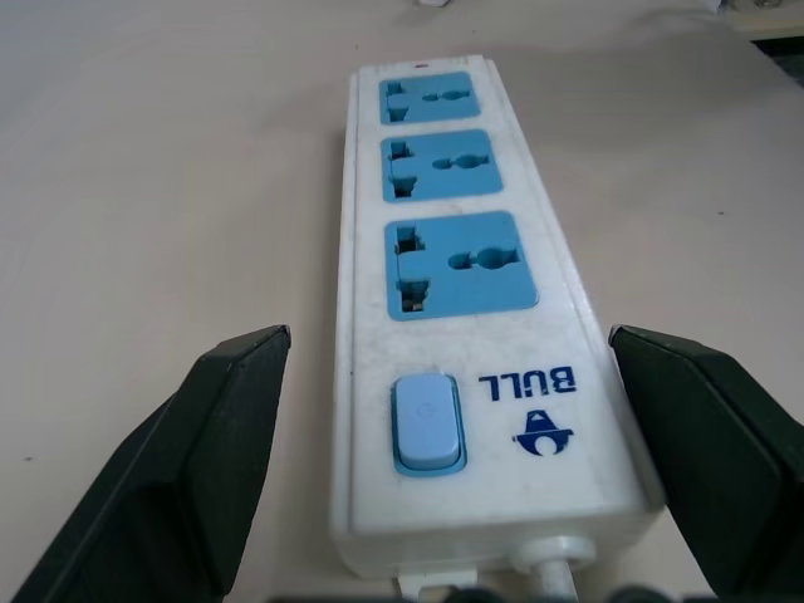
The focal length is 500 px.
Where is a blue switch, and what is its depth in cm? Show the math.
Location: (426, 422)
Edge pixels: (421, 373), (432, 476)
Apparent size = sqrt((432 - 421)^2 + (476 - 373)^2) = 104 px
True size: about 1.9 cm
Distance = focal length * true size / apparent size = 500 * 1.9 / 104 = 9.1 cm
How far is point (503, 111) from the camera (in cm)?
16.0
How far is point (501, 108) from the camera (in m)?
0.161
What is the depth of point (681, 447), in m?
0.077
